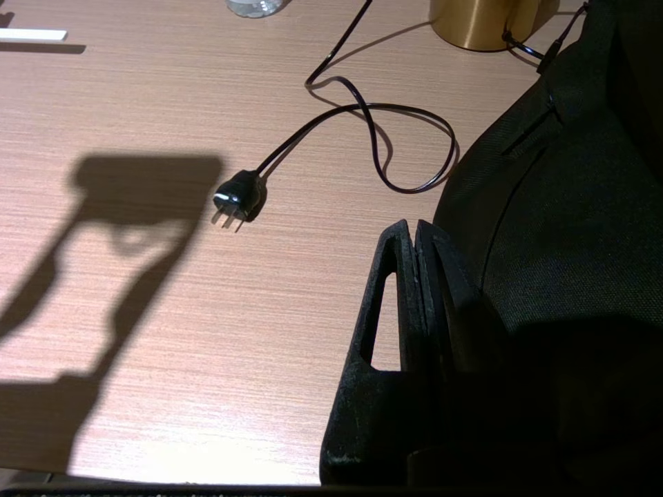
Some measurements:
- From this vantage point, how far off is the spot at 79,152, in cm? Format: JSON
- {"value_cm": 42.7}
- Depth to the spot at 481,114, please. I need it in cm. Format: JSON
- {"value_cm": 40.8}
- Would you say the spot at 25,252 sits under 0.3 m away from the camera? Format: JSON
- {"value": false}
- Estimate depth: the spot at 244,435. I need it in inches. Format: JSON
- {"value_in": 11.5}
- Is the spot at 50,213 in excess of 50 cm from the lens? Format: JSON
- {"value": false}
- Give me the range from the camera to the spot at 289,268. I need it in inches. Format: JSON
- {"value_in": 13.7}
